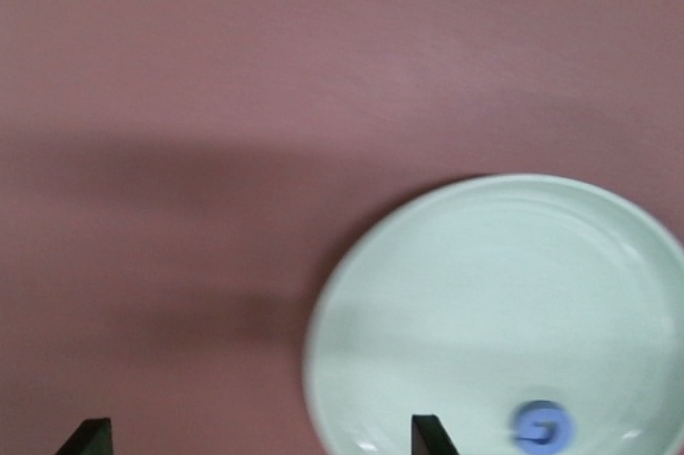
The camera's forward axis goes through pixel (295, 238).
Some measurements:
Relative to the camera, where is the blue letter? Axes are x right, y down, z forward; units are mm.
(134, 103, 275)
